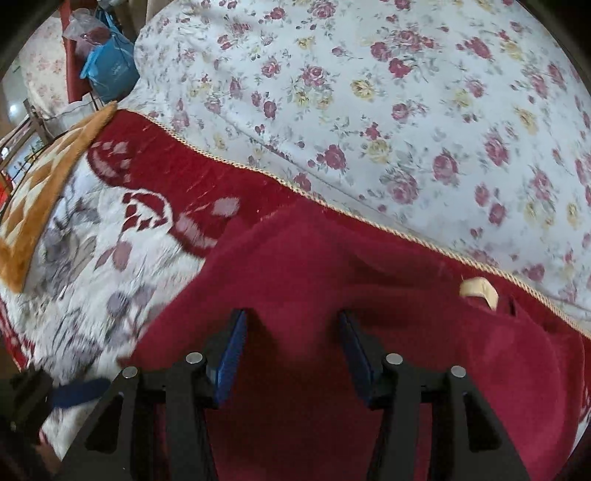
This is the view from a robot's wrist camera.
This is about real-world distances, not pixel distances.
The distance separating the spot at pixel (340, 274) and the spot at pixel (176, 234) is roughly 15.4 cm.
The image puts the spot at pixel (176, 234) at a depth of 19.4 cm.
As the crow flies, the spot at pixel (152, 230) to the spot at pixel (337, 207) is 21.1 cm.
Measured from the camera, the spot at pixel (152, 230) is 22.5 cm away.
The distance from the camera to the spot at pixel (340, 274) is 13.1 cm.
